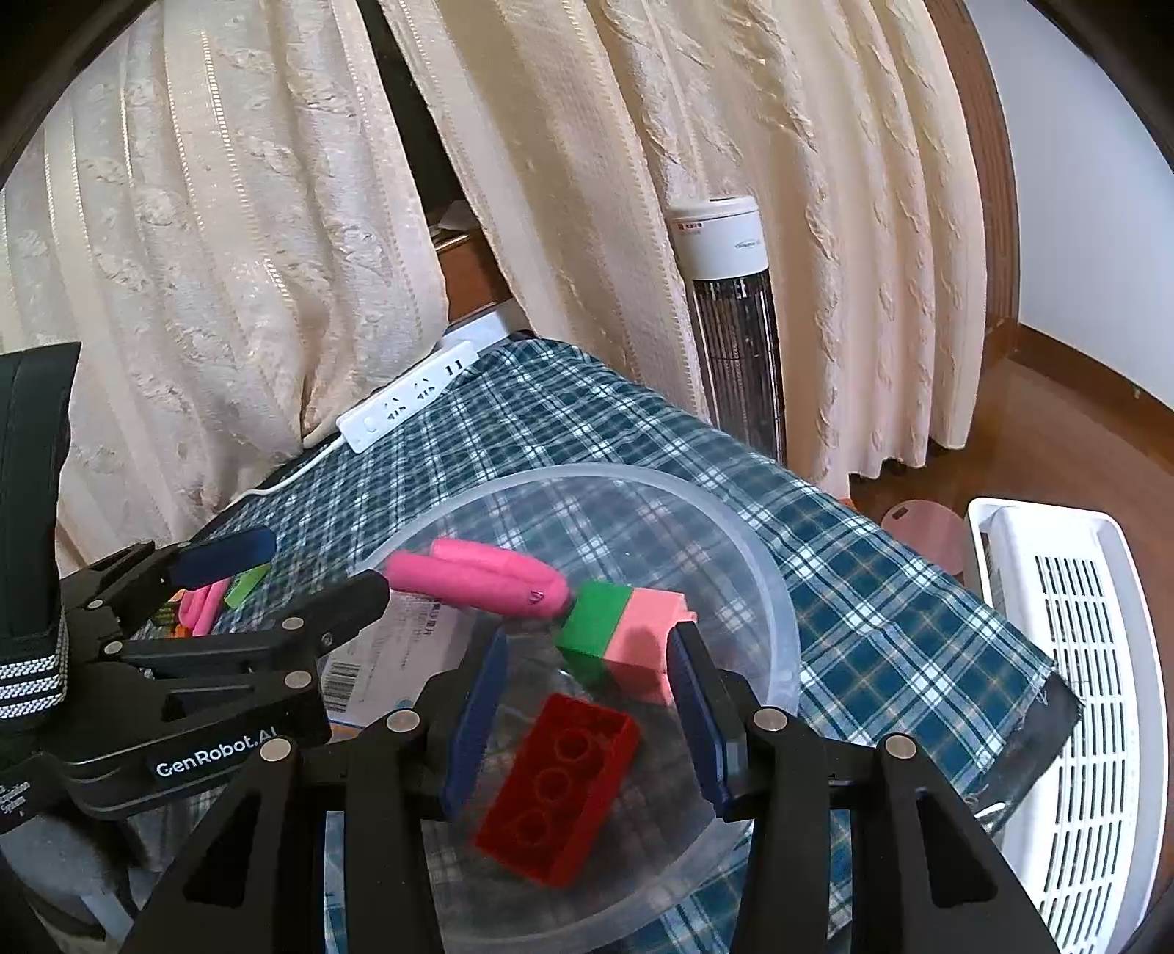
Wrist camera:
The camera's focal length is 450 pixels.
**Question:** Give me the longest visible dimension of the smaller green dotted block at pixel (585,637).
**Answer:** 3.8 cm.

